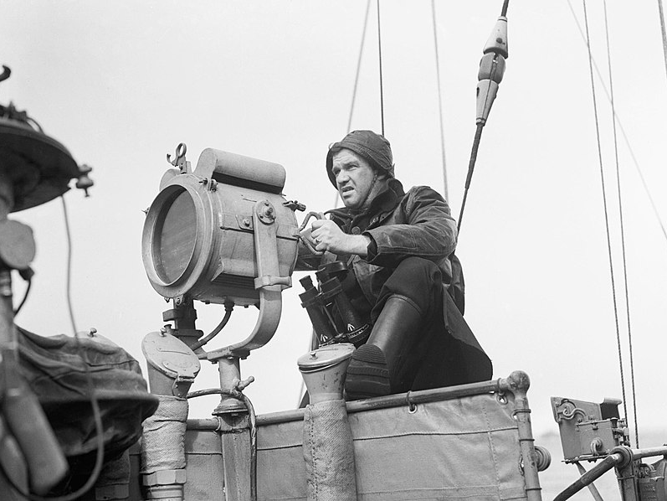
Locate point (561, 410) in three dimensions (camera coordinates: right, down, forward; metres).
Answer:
(0.76, 0.53, 3.07)

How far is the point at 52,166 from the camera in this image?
4.78ft

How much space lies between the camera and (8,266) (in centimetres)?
132

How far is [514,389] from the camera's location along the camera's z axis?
212 centimetres

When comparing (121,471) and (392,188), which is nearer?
(121,471)

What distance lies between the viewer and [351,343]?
8.89ft

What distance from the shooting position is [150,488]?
231cm

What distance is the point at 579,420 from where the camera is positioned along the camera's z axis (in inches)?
121

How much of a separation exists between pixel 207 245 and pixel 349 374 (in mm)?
548

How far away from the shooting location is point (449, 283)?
2.94 m

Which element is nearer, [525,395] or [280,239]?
[525,395]

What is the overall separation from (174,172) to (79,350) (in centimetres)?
132

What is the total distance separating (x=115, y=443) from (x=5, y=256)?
562 millimetres

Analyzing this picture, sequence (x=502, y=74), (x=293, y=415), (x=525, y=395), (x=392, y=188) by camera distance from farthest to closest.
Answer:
1. (x=502, y=74)
2. (x=392, y=188)
3. (x=293, y=415)
4. (x=525, y=395)

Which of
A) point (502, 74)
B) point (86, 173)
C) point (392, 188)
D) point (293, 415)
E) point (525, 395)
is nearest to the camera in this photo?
point (86, 173)

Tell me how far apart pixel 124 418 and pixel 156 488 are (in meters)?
0.67

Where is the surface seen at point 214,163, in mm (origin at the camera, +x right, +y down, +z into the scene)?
(-349, -254, 2715)

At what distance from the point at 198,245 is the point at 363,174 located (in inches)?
27.7

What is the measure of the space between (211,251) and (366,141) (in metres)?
0.76

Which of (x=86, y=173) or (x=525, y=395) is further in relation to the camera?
(x=525, y=395)

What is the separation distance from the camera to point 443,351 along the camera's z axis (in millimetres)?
2742

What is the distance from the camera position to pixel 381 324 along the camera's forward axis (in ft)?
8.61

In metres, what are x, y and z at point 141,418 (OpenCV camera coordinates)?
(-0.36, 0.32, 1.75)
